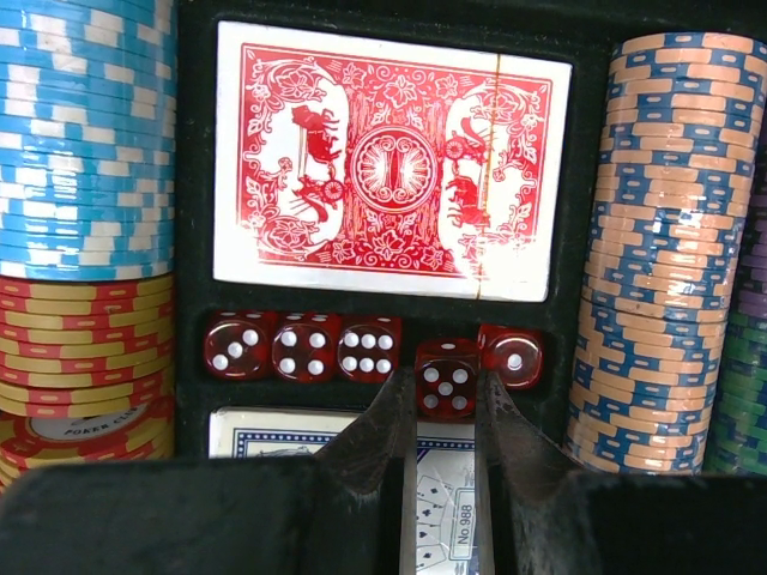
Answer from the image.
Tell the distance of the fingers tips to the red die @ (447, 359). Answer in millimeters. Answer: 8mm.
